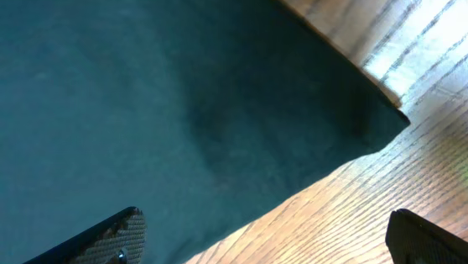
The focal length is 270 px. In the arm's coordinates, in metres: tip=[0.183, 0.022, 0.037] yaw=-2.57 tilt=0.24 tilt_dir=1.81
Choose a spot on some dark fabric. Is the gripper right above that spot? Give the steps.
Dark fabric: pixel (185, 107)
Where the gripper would land: (274, 134)
Error right in the image ≈ -0.042 m
Error up in the image ≈ 0.012 m
Image right, in the arm's axes = (cos(yaw), sin(yaw)) = (cos(-2.57), sin(-2.57)) = (-0.841, -0.541)
Image up, in the arm's axes = (-sin(yaw), cos(yaw)) = (0.541, -0.841)
Move = error right · image right + error up · image up = -0.042 · (-0.841, -0.541) + 0.012 · (0.541, -0.841) = (0.042, 0.013) m
Goal = tip + move = (0.183, 0.022) + (0.042, 0.013) = (0.225, 0.035) m
Length of the move = √(0.042² + 0.013²) = 0.044 m
Lined up (within 0.02 m)? 0.044 ≥ 0.02, so no
